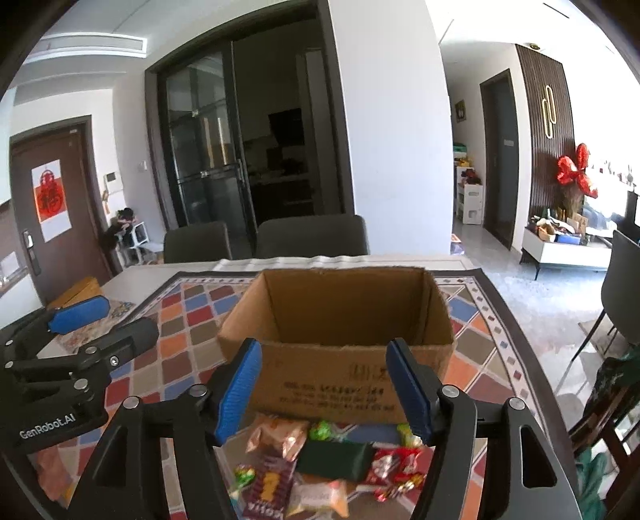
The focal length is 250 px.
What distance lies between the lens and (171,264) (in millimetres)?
889

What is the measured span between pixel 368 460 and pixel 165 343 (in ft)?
1.520

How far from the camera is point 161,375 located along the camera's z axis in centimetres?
36.1

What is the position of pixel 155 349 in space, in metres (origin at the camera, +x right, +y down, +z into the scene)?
(-0.361, 0.159, 0.426)

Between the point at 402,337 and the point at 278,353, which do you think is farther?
the point at 402,337

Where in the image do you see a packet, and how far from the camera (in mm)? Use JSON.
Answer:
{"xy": [338, 460], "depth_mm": 218}

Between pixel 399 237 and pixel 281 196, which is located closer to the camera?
pixel 399 237

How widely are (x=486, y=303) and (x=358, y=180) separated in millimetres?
1073

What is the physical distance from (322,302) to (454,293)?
0.325 m

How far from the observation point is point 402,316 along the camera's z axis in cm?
33.9

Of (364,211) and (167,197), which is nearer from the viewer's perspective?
(364,211)

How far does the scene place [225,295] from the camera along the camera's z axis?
2.002 feet

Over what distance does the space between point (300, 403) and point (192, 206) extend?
78.06 inches

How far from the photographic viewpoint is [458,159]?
320.3 centimetres

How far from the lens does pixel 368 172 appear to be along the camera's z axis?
128.8 centimetres

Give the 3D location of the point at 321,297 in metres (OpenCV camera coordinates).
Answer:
(-0.002, 0.030, 0.347)

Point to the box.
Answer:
(340, 344)

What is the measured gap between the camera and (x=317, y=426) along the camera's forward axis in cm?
25.3

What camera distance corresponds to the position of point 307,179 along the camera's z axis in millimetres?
1715
